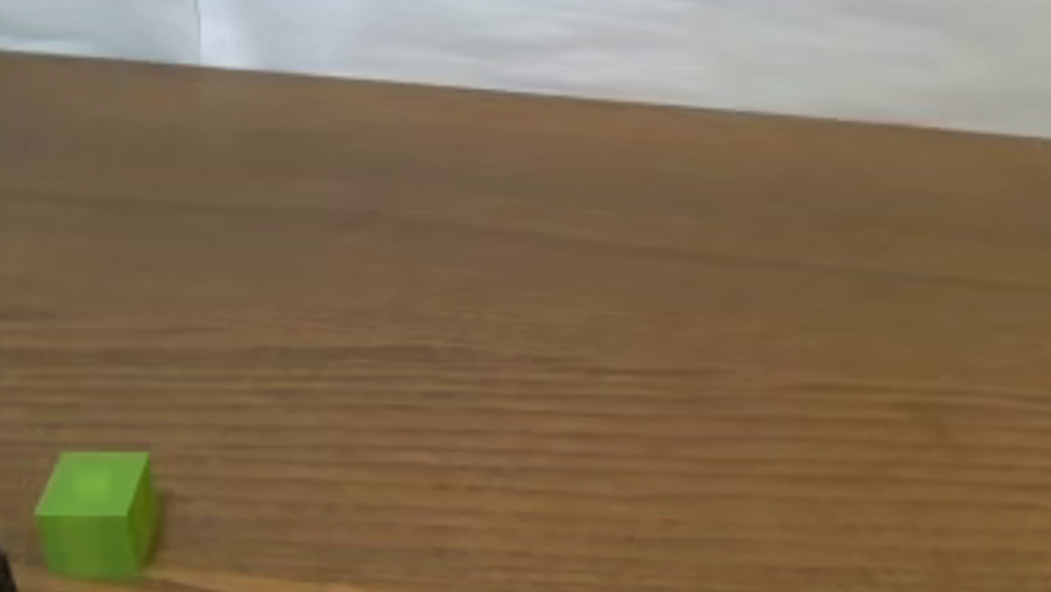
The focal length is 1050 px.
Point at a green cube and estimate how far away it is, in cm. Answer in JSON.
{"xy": [97, 510], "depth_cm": 30.0}
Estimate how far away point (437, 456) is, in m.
0.364
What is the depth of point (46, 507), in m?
0.301
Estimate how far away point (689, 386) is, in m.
0.406
